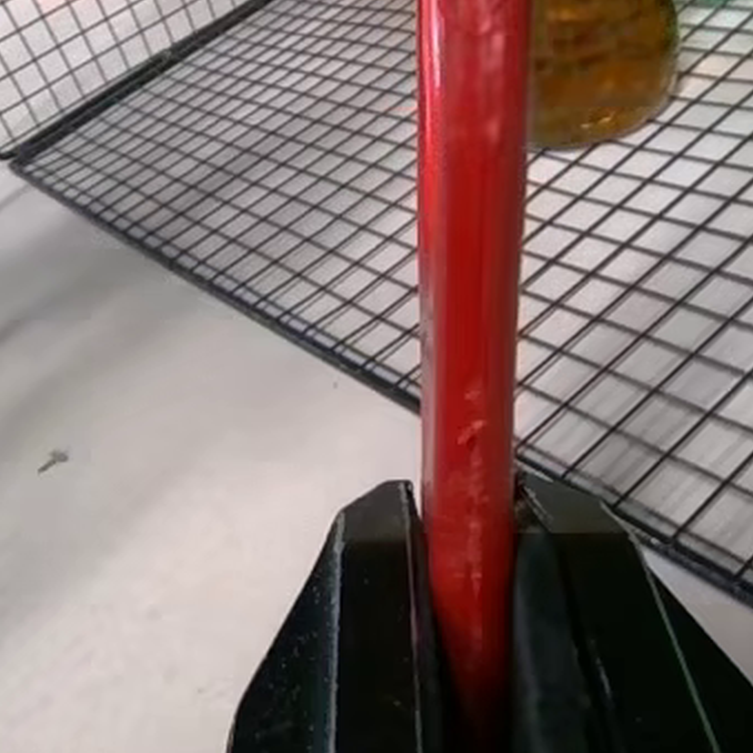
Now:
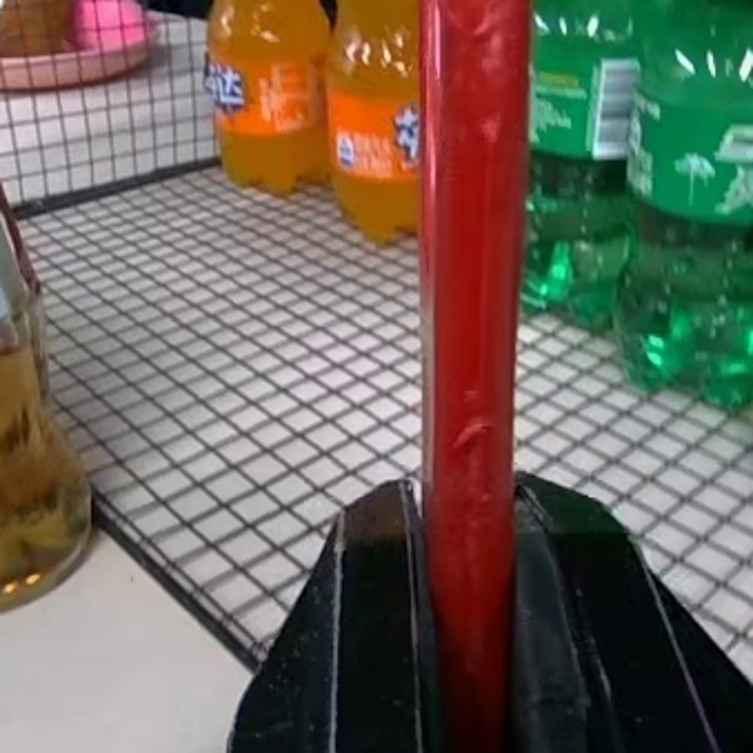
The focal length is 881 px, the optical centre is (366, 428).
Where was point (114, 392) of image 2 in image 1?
[278, 210]
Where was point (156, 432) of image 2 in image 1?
[329, 236]
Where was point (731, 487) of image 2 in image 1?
out of view
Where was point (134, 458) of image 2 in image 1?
[312, 268]
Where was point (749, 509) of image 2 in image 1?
out of view
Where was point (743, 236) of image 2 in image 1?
out of view
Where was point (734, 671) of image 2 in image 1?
on the gripper
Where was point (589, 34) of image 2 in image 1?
out of view
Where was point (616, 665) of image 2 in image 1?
on the gripper
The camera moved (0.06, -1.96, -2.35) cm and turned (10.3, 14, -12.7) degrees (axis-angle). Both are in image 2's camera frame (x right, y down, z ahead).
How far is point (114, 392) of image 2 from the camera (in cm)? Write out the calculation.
Match in image 1: (278, 210)
Lens distortion: small
Without the rotation = (278, 210) rotated by (-10.3, -14, 12.7) degrees = (93, 327)
Shift in y = 327 - 392 = -65 px
Pixels from centre = 327 - 428 = -101 px
Depth = (focal length * move down - pixels from centre * move ahead) / shift = (881 * (-1.96) - (-101) * (-2.35)) / (-65) = (-1726.76 - 237.35) / (-65) = -1964.11 / (-65) = 30.2 cm
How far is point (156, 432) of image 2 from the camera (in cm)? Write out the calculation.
Match in image 1: (329, 236)
Lens distortion: small
Without the rotation = (329, 236) rotated by (-10.3, -14, 12.7) degrees = (138, 365)
Shift in y = 365 - 432 = -67 px
Pixels from centre = 365 - 428 = -63 px
Depth = (focal length * move down - pixels from centre * move ahead) / shift = (881 * (-1.96) - (-63) * (-2.35)) / (-67) = (-1726.76 - 148.05) / (-67) = -1874.81 / (-67) = 28.0 cm
